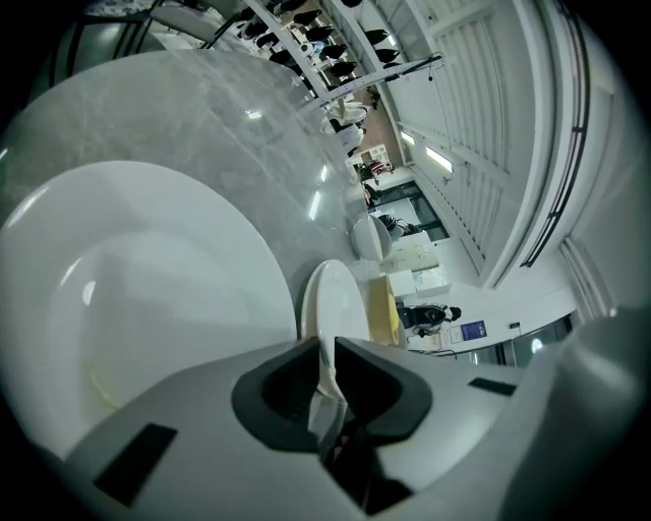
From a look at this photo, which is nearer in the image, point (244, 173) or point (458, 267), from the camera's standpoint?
point (244, 173)

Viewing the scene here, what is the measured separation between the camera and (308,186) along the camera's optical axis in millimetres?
198

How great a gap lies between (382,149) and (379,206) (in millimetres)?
1941

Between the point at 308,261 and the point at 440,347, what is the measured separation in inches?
121.31

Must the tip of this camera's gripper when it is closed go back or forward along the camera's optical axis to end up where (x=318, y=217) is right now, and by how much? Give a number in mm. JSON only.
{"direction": "forward", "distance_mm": 93}

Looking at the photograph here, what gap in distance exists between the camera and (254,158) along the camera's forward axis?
0.113m

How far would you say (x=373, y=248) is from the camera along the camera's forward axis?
0.936ft

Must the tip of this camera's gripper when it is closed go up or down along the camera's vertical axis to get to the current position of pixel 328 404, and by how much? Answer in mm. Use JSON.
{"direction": "down", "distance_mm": 89}

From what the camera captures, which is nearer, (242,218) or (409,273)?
(242,218)

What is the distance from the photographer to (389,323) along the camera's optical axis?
0.903 feet

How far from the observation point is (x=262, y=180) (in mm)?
118

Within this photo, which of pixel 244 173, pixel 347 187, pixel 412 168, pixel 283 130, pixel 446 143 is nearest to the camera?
pixel 244 173

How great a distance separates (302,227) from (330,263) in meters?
0.048

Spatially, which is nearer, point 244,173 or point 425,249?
point 244,173

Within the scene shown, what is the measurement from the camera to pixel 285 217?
0.449 ft

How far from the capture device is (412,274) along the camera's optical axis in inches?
105.66

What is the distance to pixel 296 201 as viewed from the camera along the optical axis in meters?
0.160

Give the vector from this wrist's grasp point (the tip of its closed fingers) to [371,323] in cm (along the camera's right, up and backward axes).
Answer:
(8.8, -7.1, -18.6)

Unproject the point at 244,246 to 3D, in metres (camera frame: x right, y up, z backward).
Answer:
(-0.047, 0.009, -0.083)

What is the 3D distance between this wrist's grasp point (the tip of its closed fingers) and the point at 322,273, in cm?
5.6

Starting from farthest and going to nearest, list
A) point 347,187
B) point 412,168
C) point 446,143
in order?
1. point 412,168
2. point 446,143
3. point 347,187

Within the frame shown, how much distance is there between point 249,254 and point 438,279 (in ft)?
10.328

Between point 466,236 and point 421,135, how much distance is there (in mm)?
2820

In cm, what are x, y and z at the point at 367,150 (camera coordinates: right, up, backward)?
(140.1, 371.4, -428.3)

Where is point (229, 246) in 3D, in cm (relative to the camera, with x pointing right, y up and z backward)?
(-5.2, 0.9, -7.5)

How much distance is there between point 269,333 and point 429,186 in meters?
5.627

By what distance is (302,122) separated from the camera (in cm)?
24.5
